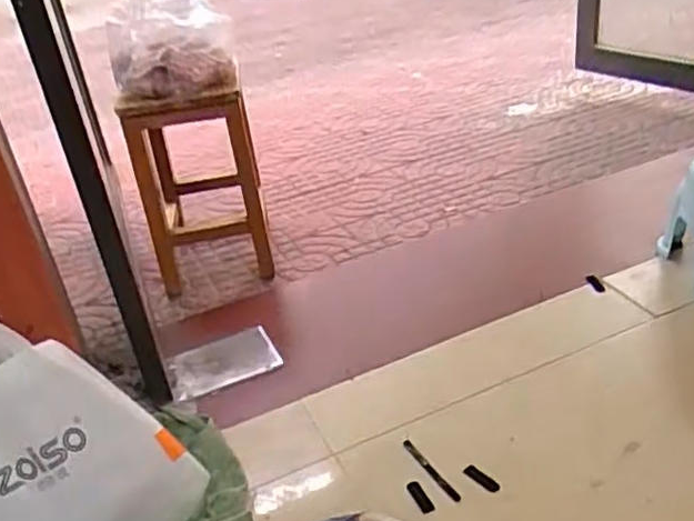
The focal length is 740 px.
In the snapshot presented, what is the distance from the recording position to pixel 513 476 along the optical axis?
0.96 meters

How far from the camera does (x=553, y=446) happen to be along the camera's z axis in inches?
39.31

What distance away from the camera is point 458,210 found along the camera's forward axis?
1654 mm

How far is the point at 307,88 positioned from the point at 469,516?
1725 millimetres

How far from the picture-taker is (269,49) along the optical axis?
2.57m

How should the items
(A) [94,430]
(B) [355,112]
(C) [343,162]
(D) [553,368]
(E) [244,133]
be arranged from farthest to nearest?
(B) [355,112] > (C) [343,162] > (E) [244,133] > (D) [553,368] > (A) [94,430]

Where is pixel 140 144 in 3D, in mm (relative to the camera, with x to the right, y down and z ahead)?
(-355, -198, 1314)

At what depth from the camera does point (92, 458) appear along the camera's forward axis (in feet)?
2.63

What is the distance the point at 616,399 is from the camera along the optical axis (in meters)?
1.08

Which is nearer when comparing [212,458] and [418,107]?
[212,458]

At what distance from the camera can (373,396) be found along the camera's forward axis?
3.657 feet

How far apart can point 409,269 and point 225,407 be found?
46.6cm

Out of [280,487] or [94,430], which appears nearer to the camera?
[94,430]

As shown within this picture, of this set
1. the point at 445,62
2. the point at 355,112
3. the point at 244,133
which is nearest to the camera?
the point at 244,133

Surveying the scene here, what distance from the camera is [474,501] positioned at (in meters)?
0.94

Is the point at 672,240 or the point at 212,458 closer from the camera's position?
the point at 212,458

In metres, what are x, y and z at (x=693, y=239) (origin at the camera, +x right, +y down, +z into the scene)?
(0.650, -0.040, 1.355)

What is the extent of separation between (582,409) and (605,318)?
0.742 feet

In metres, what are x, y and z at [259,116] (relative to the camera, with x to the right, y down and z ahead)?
(-0.245, -0.405, 2.127)

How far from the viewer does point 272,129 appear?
2110mm

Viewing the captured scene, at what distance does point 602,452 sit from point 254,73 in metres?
1.62

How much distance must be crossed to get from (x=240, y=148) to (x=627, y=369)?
0.73 metres

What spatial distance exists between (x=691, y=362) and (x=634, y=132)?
1083 mm
